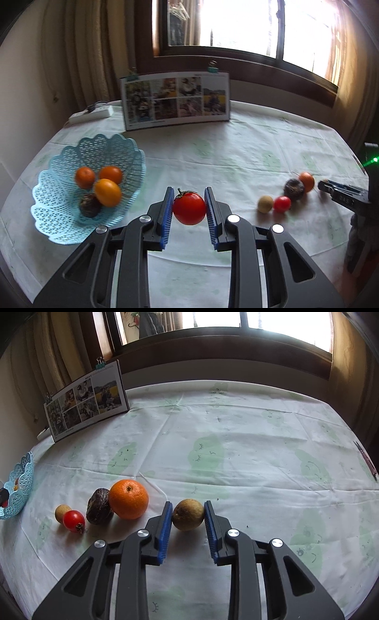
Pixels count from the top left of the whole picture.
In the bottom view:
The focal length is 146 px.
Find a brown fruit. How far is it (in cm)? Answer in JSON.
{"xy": [188, 514], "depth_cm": 10.6}
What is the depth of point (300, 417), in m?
0.220
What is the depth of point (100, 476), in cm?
18.6
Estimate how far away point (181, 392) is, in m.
0.337
